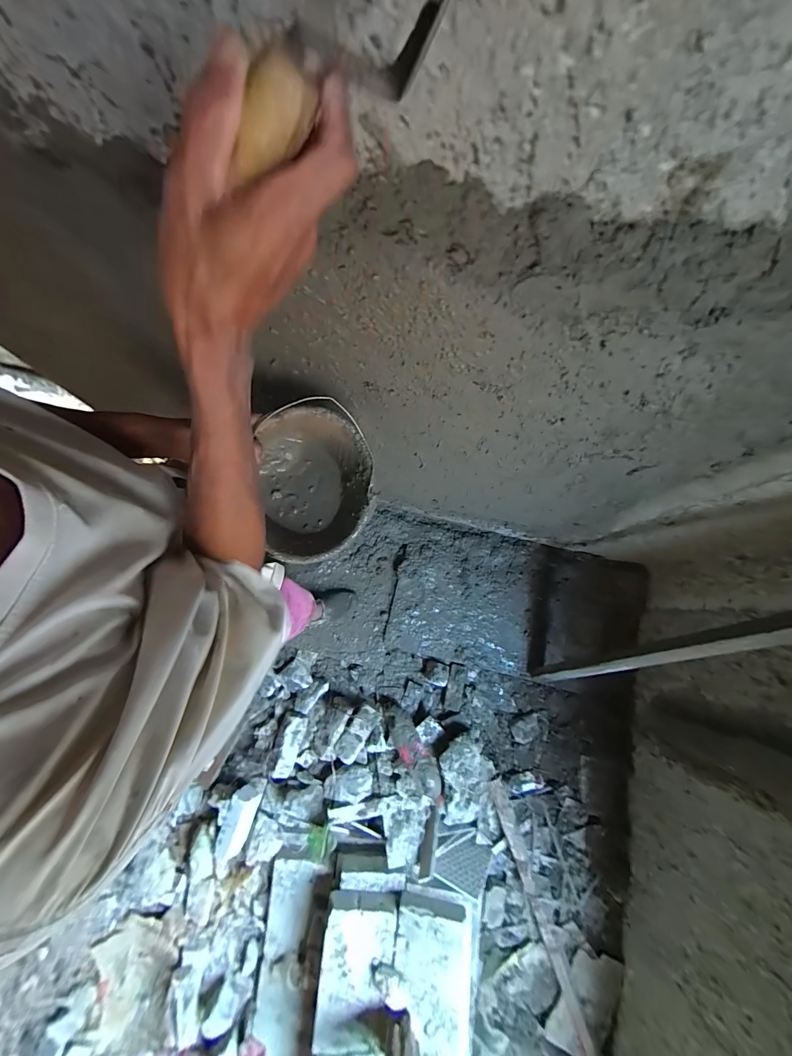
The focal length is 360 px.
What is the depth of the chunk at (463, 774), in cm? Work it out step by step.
Endpoints: (465, 733), (470, 824)
Real span ≈ 31.4 cm
Apparent span = √((470 - 465)² + (824 - 733)²) = 91 px
Distance = focal length · real span / apparent span = 360 · 31.4 / 91 = 124.2 cm
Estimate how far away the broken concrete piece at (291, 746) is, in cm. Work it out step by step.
Endpoints: (298, 714), (278, 780)
Real span ≈ 25.1 cm
Apparent span = √((298 - 278)² + (780 - 714)²) = 69 px
Distance = focal length · real span / apparent span = 360 · 25.1 / 69 = 131.0 cm
